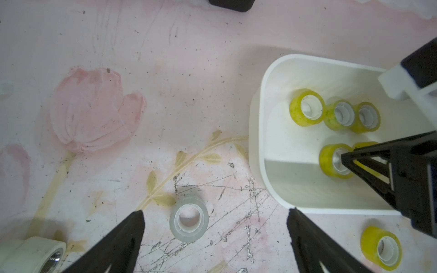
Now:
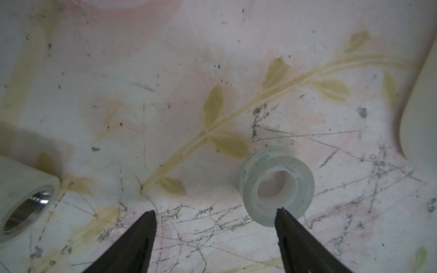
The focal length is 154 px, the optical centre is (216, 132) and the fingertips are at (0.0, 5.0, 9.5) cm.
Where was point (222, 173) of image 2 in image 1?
[162, 217]
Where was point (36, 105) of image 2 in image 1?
[57, 203]
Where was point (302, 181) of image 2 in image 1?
[201, 211]
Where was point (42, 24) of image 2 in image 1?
[65, 164]
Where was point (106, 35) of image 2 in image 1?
[95, 161]
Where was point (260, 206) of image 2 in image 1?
[182, 231]
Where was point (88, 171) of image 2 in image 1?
[83, 235]
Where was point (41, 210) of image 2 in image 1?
[55, 266]
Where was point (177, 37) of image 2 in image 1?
[129, 153]
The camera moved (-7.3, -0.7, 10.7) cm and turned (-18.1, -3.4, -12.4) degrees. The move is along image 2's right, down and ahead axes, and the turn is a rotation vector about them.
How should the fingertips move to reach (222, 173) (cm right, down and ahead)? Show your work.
Same point in image 1: (162, 217)
Lens distortion: small
With the camera's turn undone = (162, 217) rotated by (18.1, 3.4, 12.4) degrees = (167, 150)
Shift in x = 167 - 222 = -55 px
Pixels from centre = 167 - 216 = -49 px
Depth = (focal length * move right - pixels from centre * move ahead) / shift = (154 * (-7.3) - (-49) * 10.7) / (-55) = (-1124.2 - (-524.3)) / (-55) = -599.9 / (-55) = 10.9 cm
Right of the camera ≈ 0.5 cm
Down from the camera ≈ 2.7 cm
From the fingertips = (right, down, depth) - fingertips = (0.5, 2.7, 10.9) - (0.0, 5.0, 9.5) = (0.5, -2.3, 1.4) cm
Would closing now pinch that exact spot? no
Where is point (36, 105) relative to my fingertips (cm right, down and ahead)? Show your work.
Same point in image 1: (57, 203)
Lens distortion: small
With the camera's turn undone = (57, 203) rotated by (18.1, 3.4, 12.4) degrees = (77, 118)
Shift in x = 77 - 36 = 41 px
Pixels from centre = 77 - 216 = -139 px
Depth = (focal length * move right - pixels from centre * move ahead) / shift = (154 * (-7.3) - (-139) * 10.7) / 41 = (-1124.2 - (-1487.3)) / 41 = 363.1 / 41 = 8.9 cm
Right of the camera = (x - centre x) * depth / focal length = (36 - 216) * 8.9 / 154 = -10.4 cm
Down from the camera = (y - centre y) * depth / focal length = (105 - 132) * 8.9 / 154 = -1.6 cm
From the fingertips = (right, down, depth) - fingertips = (-10.4, -1.6, 8.9) - (0.0, 5.0, 9.5) = (-10.4, -6.6, -0.6) cm
Would closing now pinch that exact spot? no
